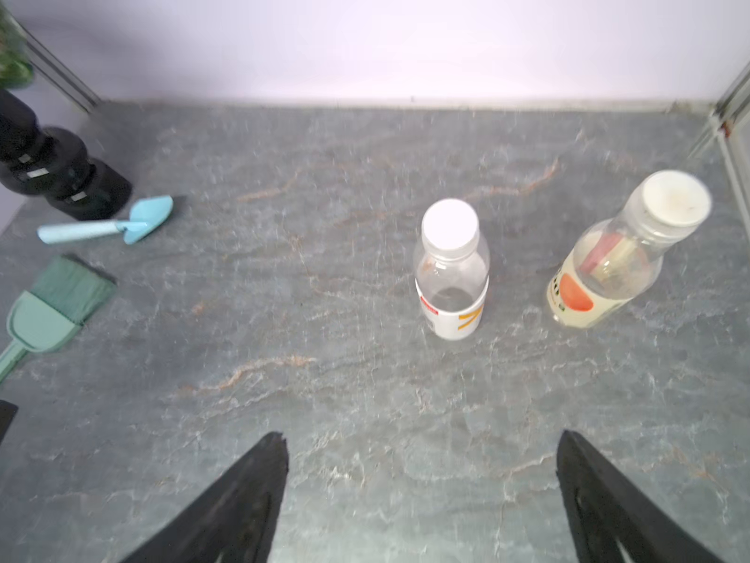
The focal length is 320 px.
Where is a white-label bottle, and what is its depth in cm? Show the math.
Position in the image: (452, 287)
Opposite edges: (414, 268), (489, 270)
Size in pixels = √((489 - 414)² + (270 - 268)²) = 75 px
Actual size ≈ 6.0 cm
Depth = focal length · actual size / size in pixels = 320 · 6.0 / 75 = 25.6 cm
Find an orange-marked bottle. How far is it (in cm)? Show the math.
Position in the image: (600, 273)
Opposite edges: (553, 315), (703, 183)
Size in pixels = √((703 - 553)² + (315 - 183)²) = 200 px
Actual size ≈ 17.4 cm
Depth = focal length · actual size / size in pixels = 320 · 17.4 / 200 = 27.8 cm
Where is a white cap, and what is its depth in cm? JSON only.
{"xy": [677, 198], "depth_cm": 19.5}
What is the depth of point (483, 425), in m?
0.333
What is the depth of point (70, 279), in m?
0.452
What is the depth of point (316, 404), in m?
0.358
